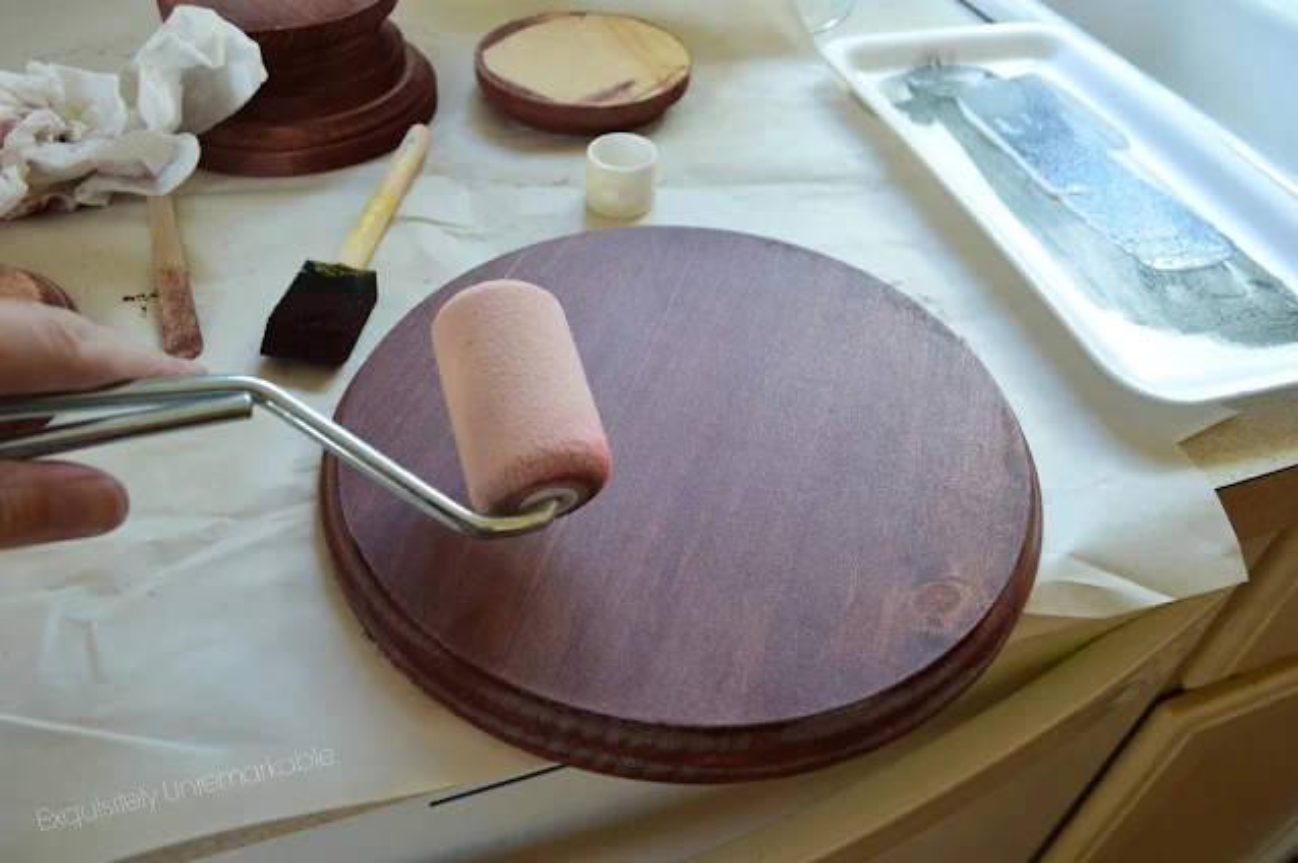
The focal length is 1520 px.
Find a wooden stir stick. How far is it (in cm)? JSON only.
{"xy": [173, 281], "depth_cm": 59.5}
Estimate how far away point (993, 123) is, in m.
0.70
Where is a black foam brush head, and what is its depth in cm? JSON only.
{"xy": [322, 314], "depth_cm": 57.4}
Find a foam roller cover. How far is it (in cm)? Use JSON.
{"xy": [519, 399], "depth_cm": 45.1}
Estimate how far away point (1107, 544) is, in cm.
52.6
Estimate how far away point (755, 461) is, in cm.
52.1
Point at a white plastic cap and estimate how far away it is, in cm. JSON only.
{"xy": [621, 176], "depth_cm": 64.3}
